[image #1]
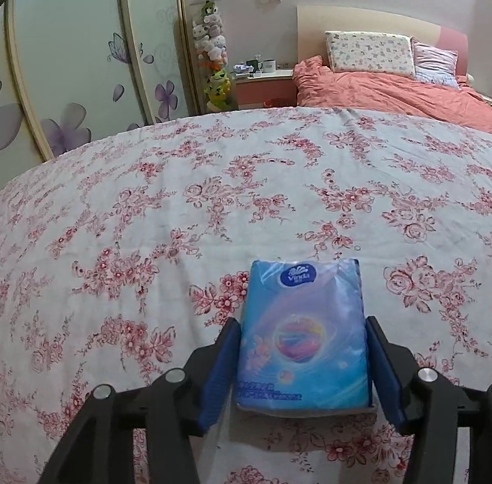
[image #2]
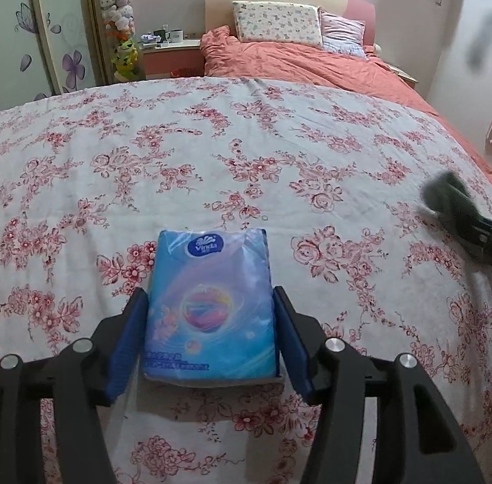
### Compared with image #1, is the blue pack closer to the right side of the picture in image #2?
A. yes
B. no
B

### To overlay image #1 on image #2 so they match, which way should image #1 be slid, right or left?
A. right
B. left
B

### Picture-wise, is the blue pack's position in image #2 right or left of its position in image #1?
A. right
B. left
B

